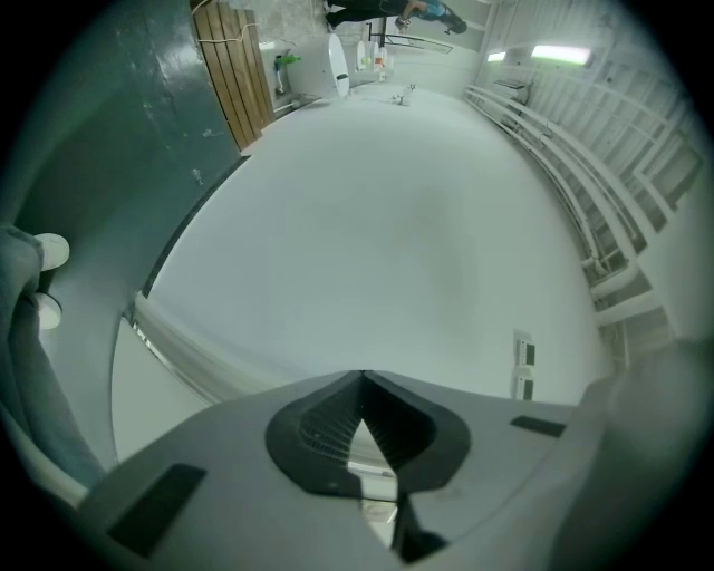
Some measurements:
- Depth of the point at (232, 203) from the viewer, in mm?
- Approx. 616 millimeters
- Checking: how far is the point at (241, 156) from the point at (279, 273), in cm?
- Approx. 100.0 centimeters
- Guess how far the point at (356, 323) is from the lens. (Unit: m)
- Approx. 0.433 meters
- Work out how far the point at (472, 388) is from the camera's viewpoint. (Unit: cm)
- Approx. 36.7 centimeters
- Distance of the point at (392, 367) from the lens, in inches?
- Approx. 15.5 inches
